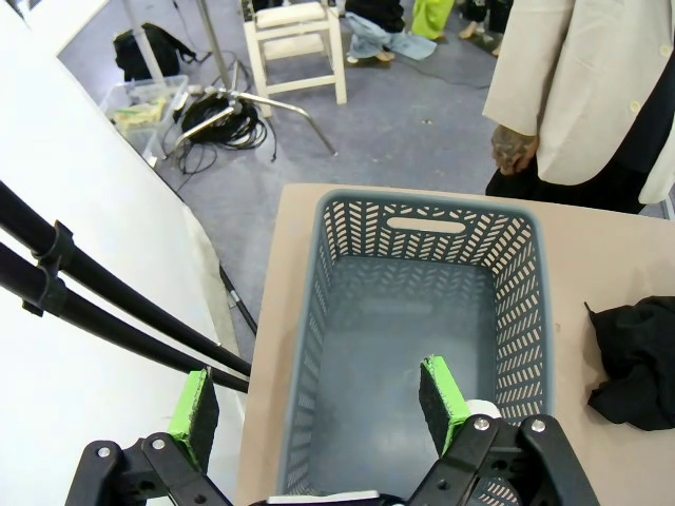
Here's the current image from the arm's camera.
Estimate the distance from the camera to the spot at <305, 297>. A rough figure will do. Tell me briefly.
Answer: About 33 centimetres.
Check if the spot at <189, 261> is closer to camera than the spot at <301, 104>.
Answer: yes
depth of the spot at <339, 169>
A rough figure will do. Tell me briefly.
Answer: Roughly 162 centimetres from the viewpoint.
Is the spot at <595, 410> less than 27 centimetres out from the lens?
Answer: no
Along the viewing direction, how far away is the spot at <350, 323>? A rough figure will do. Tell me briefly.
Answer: The depth is 44 centimetres.
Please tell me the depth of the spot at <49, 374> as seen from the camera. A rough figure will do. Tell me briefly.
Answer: The camera is 46 centimetres from the spot at <49, 374>.
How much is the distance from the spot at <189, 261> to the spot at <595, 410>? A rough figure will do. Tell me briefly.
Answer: Around 127 centimetres.
